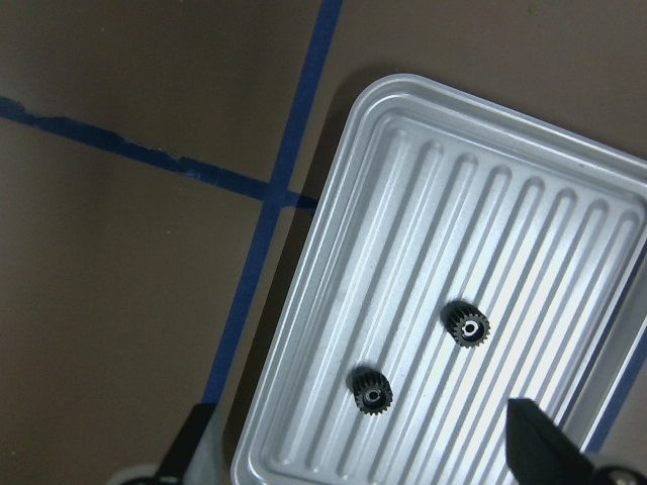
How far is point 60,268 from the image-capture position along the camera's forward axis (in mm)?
250

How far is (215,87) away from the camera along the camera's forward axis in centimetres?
23.5

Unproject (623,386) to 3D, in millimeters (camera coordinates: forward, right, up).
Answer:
(285, 182, -87)

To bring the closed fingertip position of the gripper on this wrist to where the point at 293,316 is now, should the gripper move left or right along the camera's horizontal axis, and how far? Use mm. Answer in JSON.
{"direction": "left", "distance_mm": 30}

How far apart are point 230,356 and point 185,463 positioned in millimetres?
157

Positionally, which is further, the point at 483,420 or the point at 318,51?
the point at 483,420

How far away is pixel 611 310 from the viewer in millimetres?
275

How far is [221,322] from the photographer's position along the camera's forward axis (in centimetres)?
26.3

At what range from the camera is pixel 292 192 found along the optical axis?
249 mm

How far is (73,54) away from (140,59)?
0.032 m

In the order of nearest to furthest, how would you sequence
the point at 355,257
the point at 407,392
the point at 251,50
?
the point at 251,50
the point at 355,257
the point at 407,392

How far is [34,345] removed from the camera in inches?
10.18

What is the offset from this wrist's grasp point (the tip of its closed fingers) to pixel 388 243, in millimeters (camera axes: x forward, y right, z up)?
(97, 23, 59)

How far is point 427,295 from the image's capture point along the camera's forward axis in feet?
0.872

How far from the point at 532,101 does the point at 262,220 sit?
0.156m

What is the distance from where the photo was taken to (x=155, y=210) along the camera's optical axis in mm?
247

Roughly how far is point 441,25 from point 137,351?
0.237 metres

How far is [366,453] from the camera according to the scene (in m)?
0.286

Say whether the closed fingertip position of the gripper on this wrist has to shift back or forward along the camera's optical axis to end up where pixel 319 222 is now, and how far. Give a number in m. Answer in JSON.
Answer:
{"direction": "forward", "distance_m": 0.090}

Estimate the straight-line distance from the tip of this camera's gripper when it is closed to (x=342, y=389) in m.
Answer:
0.118

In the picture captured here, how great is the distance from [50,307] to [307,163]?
16.1cm

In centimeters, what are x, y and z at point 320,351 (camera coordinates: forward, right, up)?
(26.9, -0.2, -6.1)

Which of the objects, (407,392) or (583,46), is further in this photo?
(407,392)

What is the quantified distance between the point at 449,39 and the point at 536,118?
0.063 m

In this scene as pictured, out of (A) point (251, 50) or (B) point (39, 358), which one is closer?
(A) point (251, 50)

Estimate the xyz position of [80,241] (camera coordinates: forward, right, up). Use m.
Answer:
(0.248, -0.129, 0.001)

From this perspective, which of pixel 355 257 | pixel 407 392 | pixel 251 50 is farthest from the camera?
pixel 407 392
